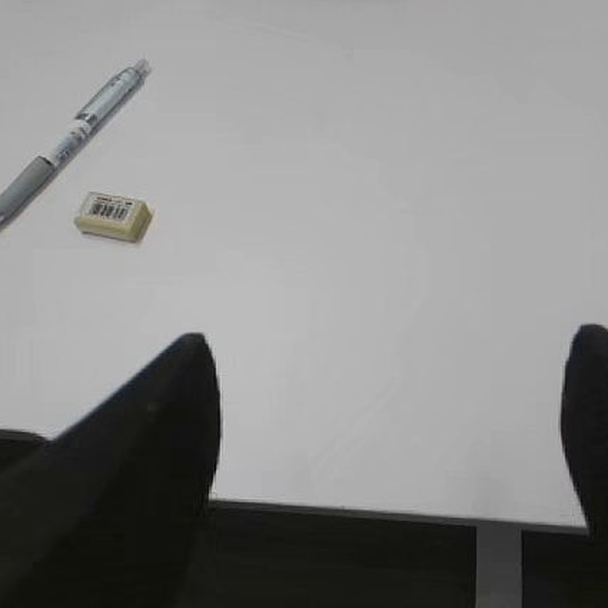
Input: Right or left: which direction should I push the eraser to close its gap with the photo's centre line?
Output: right
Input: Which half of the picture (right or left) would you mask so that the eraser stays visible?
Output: right
